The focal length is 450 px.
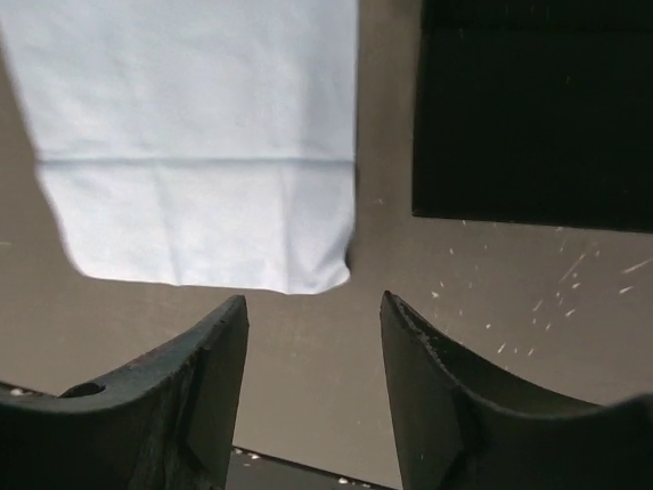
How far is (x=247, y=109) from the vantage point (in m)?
0.17

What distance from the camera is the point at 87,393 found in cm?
7.1

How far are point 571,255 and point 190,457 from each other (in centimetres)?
15.9

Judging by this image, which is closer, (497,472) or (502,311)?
(497,472)

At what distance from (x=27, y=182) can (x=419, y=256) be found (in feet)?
0.59

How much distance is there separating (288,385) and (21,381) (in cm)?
16.7

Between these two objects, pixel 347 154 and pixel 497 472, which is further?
pixel 347 154

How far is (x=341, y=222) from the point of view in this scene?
18.6 centimetres

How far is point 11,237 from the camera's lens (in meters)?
0.22

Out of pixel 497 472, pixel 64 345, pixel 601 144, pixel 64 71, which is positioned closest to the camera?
pixel 497 472

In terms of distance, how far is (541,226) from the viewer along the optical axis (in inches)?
6.82

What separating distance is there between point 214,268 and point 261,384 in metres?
0.07

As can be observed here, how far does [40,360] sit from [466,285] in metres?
0.24

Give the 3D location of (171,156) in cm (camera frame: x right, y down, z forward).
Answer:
(-6.4, -3.7, 18.5)

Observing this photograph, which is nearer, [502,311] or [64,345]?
[502,311]

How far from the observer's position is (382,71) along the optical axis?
6.18 inches

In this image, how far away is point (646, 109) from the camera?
0.15m

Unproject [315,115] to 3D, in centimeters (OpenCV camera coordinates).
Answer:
(-0.4, -4.9, 16.8)

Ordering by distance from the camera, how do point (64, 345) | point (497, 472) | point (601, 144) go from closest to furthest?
point (497, 472) < point (601, 144) < point (64, 345)

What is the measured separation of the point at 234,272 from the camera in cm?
20.6

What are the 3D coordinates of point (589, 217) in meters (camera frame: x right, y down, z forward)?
(0.100, -0.011, 0.168)

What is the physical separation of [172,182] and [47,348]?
5.43 inches

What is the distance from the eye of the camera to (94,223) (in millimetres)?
206
